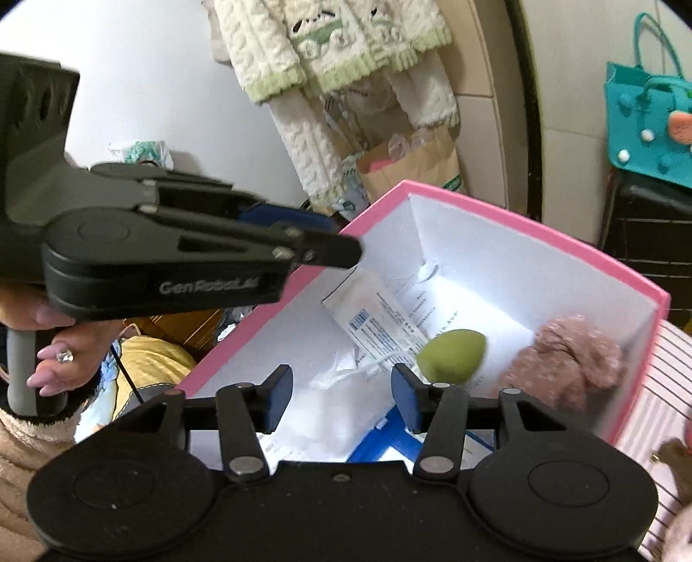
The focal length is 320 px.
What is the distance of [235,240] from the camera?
109 millimetres

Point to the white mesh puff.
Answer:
[332, 426]

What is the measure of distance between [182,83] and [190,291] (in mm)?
1233

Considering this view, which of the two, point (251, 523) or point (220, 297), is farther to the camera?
point (220, 297)

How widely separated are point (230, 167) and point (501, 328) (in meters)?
1.223

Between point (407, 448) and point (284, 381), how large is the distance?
123 mm

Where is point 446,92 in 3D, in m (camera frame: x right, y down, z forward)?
(0.335, -0.649, 0.815)

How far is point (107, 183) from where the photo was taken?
112 mm

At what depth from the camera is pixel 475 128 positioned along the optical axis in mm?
901

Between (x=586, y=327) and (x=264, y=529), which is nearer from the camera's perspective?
(x=264, y=529)

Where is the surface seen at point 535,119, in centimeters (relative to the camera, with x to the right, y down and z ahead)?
(54.2, -50.2, 66.6)

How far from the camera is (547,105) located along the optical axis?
1.889 feet

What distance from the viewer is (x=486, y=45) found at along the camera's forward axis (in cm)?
63.0

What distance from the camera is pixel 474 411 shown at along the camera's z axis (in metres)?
0.082

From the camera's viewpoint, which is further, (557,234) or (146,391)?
(146,391)

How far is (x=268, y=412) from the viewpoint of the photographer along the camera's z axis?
10.0 cm

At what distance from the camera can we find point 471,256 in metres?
0.232

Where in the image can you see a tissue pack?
[375, 325]

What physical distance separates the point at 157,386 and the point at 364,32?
1.013 metres

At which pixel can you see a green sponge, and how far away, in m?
[453,353], 0.217 m
